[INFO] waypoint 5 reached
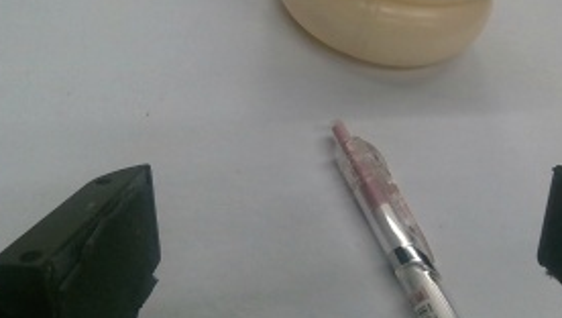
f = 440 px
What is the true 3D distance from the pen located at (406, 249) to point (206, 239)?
6.1 cm
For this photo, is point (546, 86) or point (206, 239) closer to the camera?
Point (206, 239)
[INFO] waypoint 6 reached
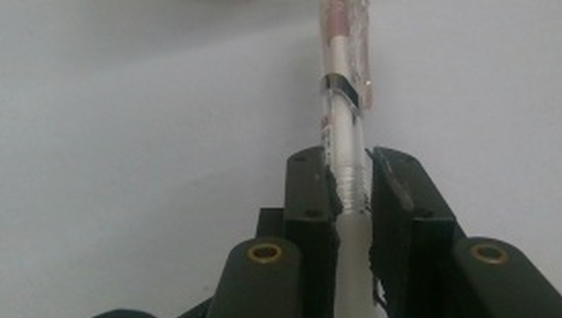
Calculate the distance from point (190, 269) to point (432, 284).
6.8 cm
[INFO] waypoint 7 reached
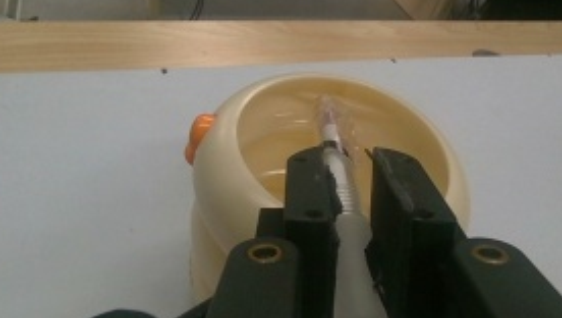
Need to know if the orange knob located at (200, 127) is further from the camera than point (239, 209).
Yep
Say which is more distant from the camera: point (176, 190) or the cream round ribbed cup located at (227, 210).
Point (176, 190)
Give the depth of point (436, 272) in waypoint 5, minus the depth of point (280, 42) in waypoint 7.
-30.5 cm
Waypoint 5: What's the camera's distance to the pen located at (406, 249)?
12.9 cm
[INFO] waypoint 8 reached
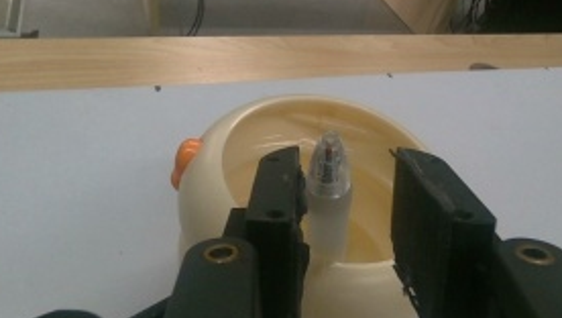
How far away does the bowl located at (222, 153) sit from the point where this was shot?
15.3 cm
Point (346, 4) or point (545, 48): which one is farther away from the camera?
Point (346, 4)
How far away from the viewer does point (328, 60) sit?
44.2 cm
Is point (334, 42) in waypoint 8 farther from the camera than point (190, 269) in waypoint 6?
Yep
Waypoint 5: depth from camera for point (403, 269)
12.7 cm
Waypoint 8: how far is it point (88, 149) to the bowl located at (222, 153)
15.9 cm
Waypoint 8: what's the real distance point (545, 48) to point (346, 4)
153.9 cm
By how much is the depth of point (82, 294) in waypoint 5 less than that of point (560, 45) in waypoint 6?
10.8 cm
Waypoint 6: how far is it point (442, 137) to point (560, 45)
7.6 cm
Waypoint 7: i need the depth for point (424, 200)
8.4 cm
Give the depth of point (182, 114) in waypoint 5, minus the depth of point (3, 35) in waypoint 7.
-20.2 cm
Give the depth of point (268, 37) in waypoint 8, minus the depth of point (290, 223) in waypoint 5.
31.0 cm
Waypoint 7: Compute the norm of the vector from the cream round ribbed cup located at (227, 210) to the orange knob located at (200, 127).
3.6 cm
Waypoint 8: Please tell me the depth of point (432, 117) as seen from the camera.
36.2 cm
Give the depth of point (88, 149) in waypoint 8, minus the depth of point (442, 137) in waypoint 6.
12.9 cm
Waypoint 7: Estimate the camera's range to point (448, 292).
7.5 cm
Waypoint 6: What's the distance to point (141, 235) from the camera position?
12.6 cm
